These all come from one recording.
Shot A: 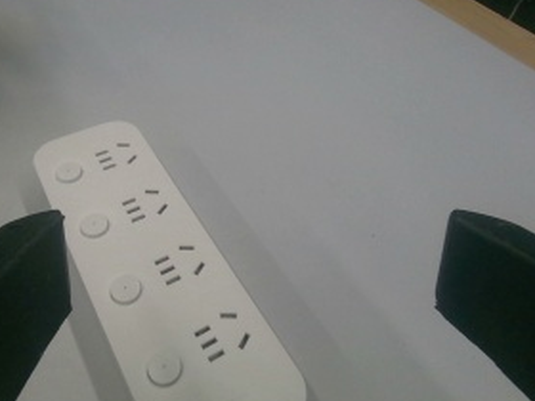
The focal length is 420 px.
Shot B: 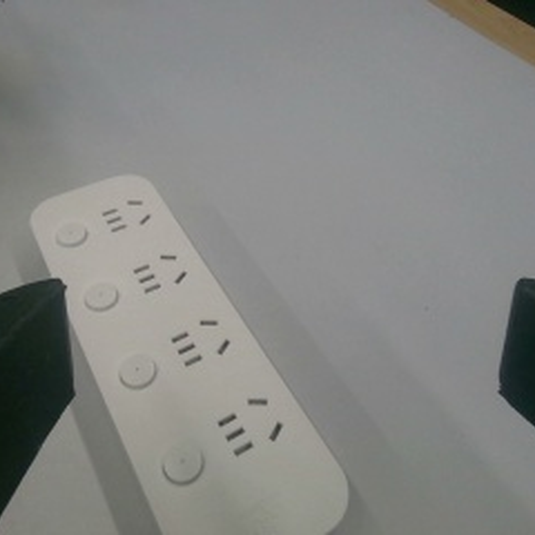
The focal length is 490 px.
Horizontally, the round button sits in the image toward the left.
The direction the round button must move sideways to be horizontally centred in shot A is right.
